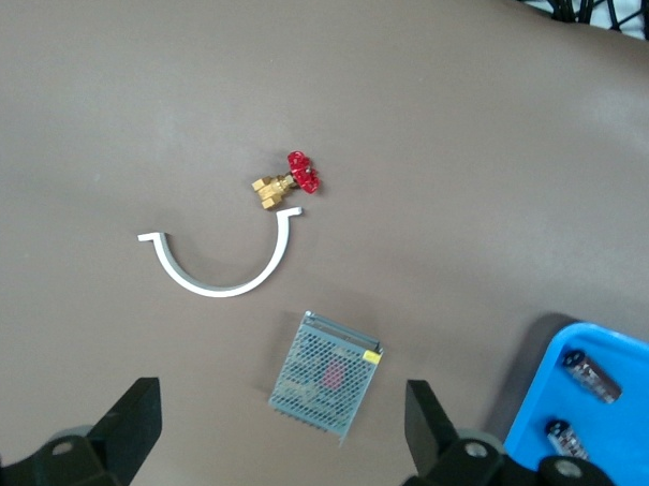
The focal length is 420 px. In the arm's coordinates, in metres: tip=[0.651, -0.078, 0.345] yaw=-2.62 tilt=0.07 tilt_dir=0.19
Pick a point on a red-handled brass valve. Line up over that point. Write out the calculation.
Red-handled brass valve: at (290, 179)
Going straight down, the gripper lands at: (320, 277)
Error right in the image ≈ -0.031 m
Error up in the image ≈ 0.116 m
Image right, in the arm's axes = (cos(yaw), sin(yaw)) = (cos(-2.62), sin(-2.62)) = (-0.867, -0.498)
Image up, in the arm's axes = (-sin(yaw), cos(yaw)) = (0.498, -0.867)
Move = error right · image right + error up · image up = -0.031 · (-0.867, -0.498) + 0.116 · (0.498, -0.867) = (0.085, -0.085) m
New position = tip + move = (0.651, -0.078) + (0.085, -0.085) = (0.736, -0.163) m
Distance to move = √(0.085² + (-0.085)²) = 0.120 m
Lined up before moving (within 0.02 m)? 0.120 ≥ 0.02, so no
